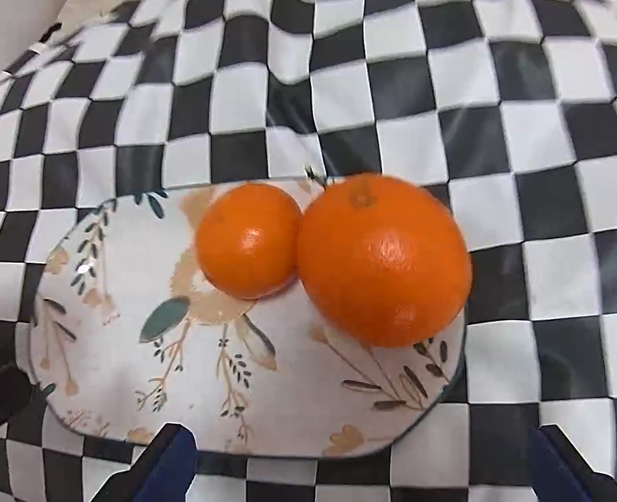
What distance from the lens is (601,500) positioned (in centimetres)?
6.1

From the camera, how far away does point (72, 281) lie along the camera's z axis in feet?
0.88

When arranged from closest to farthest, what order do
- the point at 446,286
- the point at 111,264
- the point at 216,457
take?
the point at 446,286 < the point at 216,457 < the point at 111,264

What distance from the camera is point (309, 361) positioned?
227 millimetres

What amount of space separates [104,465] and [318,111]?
0.854 ft

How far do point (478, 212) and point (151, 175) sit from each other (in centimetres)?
21.6

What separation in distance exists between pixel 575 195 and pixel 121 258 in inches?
11.36

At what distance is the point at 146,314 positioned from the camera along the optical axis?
25.7cm

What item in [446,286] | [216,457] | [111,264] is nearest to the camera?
[446,286]

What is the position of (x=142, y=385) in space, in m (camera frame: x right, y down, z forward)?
(-0.104, 0.079, 0.237)

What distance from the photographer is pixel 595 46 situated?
0.20 meters

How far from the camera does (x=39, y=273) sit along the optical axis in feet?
0.89

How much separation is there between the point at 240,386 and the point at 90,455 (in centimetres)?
11.3

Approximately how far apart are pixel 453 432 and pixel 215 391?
13.3cm

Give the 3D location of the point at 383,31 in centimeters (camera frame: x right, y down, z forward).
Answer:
(4.6, -15.0, 25.5)

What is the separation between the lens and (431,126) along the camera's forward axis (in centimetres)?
24.0

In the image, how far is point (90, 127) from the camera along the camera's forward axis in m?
0.28

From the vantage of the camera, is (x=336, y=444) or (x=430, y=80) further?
(x=430, y=80)

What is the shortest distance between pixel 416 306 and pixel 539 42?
191mm

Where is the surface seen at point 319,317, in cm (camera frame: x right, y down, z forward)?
(0.6, 3.7, 23.6)

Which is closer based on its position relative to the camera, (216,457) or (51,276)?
(216,457)

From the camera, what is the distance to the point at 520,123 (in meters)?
0.22

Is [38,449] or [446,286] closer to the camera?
[446,286]
